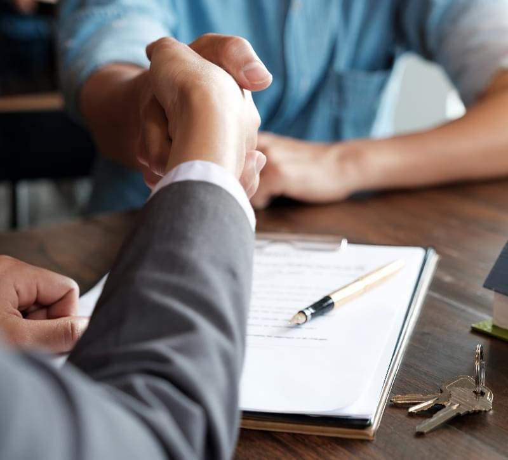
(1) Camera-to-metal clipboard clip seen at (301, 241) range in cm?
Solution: 135.5 cm
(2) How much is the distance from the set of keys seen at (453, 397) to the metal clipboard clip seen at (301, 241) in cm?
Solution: 43.0 cm
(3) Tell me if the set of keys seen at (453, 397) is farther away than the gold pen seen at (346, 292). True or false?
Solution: False
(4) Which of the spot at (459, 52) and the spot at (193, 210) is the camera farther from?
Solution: The spot at (459, 52)
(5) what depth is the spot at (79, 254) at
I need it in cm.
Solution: 136.6 cm
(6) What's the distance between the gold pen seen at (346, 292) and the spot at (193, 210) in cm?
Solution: 35.0 cm
